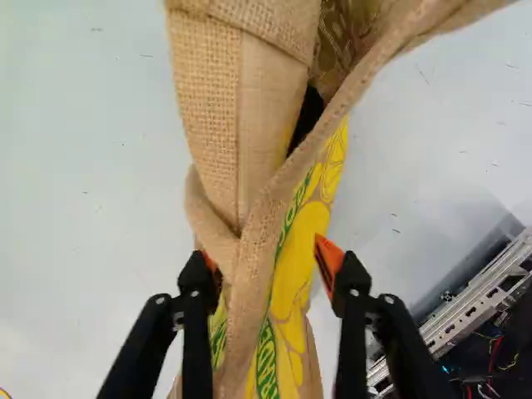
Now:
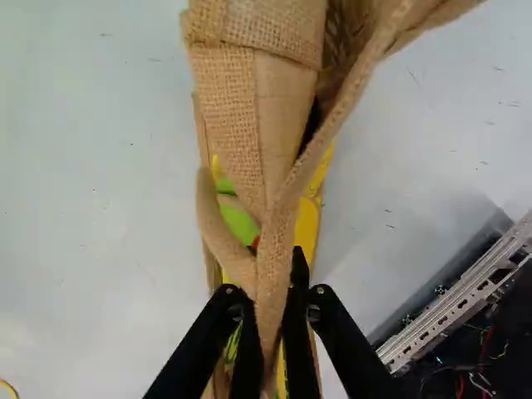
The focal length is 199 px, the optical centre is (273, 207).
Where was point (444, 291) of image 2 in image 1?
[451, 298]
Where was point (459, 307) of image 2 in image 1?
[467, 315]
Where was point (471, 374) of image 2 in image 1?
[480, 385]
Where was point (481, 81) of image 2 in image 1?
[493, 78]
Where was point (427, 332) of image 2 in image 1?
[434, 341]
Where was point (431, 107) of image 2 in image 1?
[441, 106]
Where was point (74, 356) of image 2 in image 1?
[69, 361]
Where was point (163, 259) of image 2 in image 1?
[158, 264]
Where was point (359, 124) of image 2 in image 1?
[364, 123]
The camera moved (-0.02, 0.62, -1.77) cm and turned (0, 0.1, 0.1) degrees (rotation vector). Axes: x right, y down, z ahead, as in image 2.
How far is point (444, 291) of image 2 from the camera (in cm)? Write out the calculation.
In image 1: (451, 298)
Lens distortion: small
Corrected for the turn = (451, 298) rotated by (0, -0.1, -0.1) degrees = (451, 298)
Shift in x = 451 - 444 = 7 px, too small to triangulate
Estimated depth ~ 41.5 cm
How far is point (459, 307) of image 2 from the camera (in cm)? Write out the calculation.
In image 1: (467, 315)
Lens distortion: too large to triangulate
Estimated depth ~ 37.6 cm
